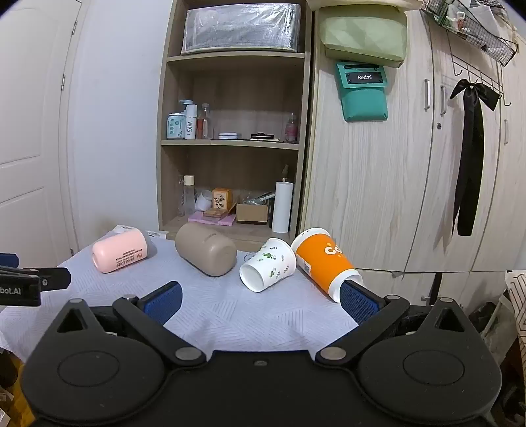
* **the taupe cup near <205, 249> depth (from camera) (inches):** 16
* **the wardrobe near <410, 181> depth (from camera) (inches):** 25
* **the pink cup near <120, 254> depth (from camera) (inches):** 15
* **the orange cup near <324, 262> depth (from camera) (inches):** 16
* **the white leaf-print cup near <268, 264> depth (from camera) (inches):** 15
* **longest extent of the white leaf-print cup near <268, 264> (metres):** 0.10
